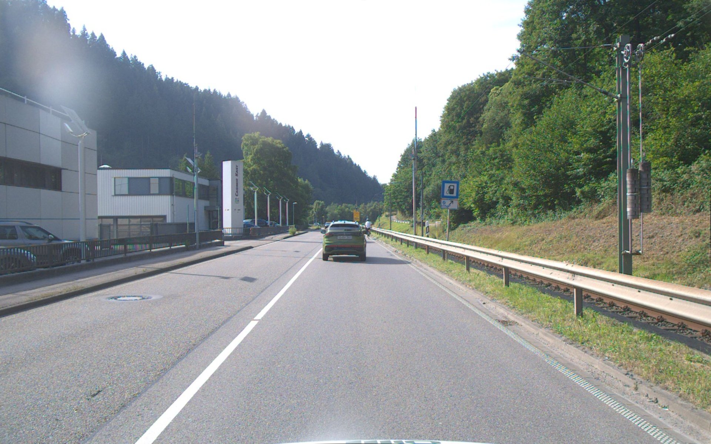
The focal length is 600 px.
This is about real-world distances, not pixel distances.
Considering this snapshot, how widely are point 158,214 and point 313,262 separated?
36.2 m

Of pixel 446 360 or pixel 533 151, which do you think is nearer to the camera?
pixel 446 360

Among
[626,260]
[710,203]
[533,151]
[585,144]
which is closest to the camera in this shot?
[626,260]

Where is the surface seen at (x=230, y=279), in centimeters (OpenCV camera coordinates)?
(-344, 152, 1568)

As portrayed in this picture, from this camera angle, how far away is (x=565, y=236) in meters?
32.6

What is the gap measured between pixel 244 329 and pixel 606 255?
20.2 metres

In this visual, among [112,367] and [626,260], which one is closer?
[112,367]

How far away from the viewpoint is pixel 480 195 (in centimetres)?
5823

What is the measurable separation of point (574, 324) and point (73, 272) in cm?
1331

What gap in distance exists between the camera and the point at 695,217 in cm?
2423

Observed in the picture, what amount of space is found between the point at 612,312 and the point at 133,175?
51.2 m

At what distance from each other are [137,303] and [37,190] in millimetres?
22392

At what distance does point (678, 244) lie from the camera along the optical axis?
2235cm

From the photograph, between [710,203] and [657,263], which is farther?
[710,203]

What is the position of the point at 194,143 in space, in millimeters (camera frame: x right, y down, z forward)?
(-8094, -3493, 28995)

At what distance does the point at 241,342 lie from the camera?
297 inches

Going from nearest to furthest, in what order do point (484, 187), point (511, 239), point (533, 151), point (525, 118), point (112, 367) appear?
1. point (112, 367)
2. point (533, 151)
3. point (511, 239)
4. point (525, 118)
5. point (484, 187)

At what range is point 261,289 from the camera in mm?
13342

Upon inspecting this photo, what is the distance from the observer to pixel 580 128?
117ft

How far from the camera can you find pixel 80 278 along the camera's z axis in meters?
14.8

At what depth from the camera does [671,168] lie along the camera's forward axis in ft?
91.3

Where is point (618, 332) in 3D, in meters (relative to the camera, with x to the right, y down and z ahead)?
(3.31, 1.39, 7.69)

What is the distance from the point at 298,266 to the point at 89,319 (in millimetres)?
10970
